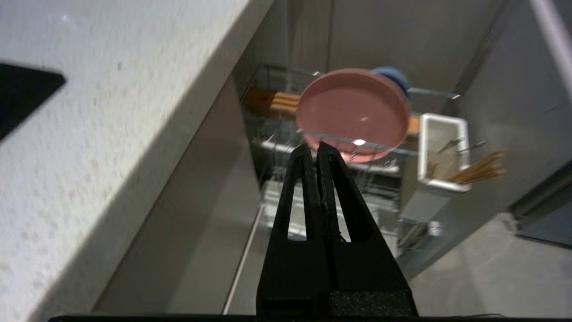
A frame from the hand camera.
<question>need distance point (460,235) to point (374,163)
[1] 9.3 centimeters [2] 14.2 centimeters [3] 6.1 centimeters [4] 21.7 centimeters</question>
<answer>4</answer>
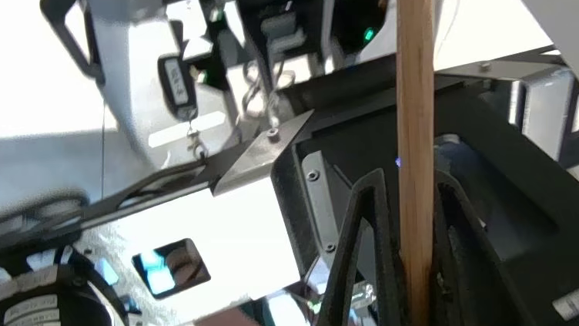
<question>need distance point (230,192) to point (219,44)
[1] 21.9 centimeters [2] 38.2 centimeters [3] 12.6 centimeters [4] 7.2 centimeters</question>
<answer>2</answer>
